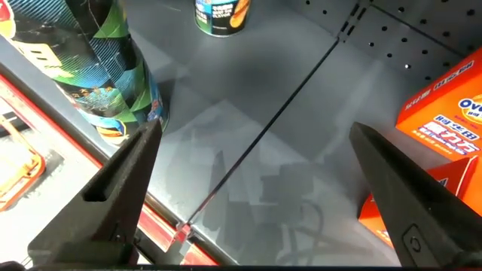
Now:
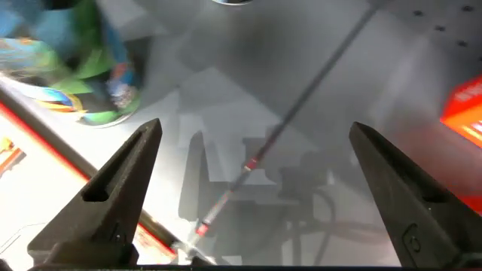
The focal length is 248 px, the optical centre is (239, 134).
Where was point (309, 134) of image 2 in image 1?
[292, 142]
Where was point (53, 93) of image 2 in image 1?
[110, 122]
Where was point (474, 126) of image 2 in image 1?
[421, 130]
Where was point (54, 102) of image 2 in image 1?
[109, 129]
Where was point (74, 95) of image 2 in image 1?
[124, 123]
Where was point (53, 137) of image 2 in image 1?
[102, 155]
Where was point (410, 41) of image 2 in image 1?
[368, 66]
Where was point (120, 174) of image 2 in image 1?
on the gripper
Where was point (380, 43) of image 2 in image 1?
[344, 69]
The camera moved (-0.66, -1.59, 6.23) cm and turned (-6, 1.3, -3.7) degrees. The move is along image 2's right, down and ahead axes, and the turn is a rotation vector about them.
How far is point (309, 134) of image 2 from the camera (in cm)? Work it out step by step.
Match in image 1: (292, 142)
Lens distortion: small
Corrected for the turn = (292, 142) rotated by (6, -1.3, 3.7) degrees = (286, 119)
Shift in x = 286 - 309 = -23 px
Pixels from centre = 286 - 239 = 47 px
Depth = (focal length * move right - pixels from centre * move ahead) / shift = (248 * (-0.66) - 47 * 6.23) / (-23) = (-163.68 - 292.81) / (-23) = -456.49 / (-23) = 19.8 cm
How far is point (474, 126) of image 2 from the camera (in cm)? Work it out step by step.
Match in image 1: (421, 130)
Lens distortion: small
Corrected for the turn = (421, 130) rotated by (6, -1.3, 3.7) degrees = (414, 116)
Shift in x = 414 - 474 = -60 px
Pixels from centre = 414 - 239 = 175 px
Depth = (focal length * move right - pixels from centre * move ahead) / shift = (248 * (-0.66) - 175 * 6.23) / (-60) = (-163.68 - 1090.25) / (-60) = -1253.93 / (-60) = 20.9 cm
